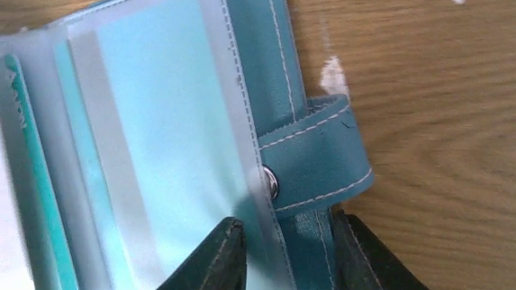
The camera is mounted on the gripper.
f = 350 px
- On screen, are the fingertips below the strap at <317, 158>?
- Yes.
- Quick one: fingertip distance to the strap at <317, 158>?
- 27 mm, roughly.
